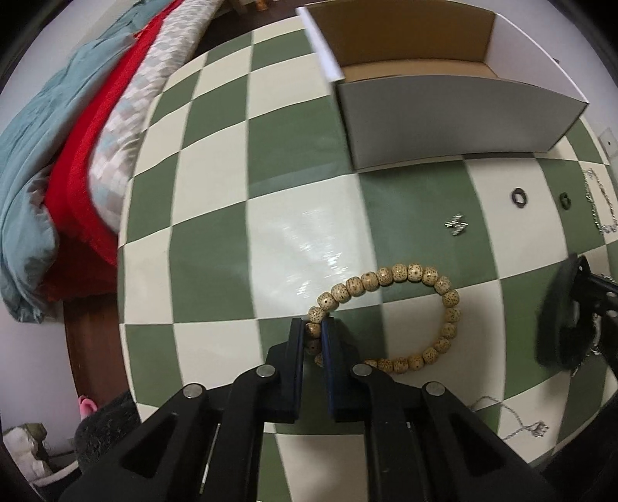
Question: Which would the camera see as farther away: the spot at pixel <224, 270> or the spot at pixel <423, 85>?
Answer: the spot at pixel <224, 270>

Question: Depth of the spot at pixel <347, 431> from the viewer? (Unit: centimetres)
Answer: 11.5 centimetres

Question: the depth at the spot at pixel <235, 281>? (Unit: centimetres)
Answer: 14.7 centimetres

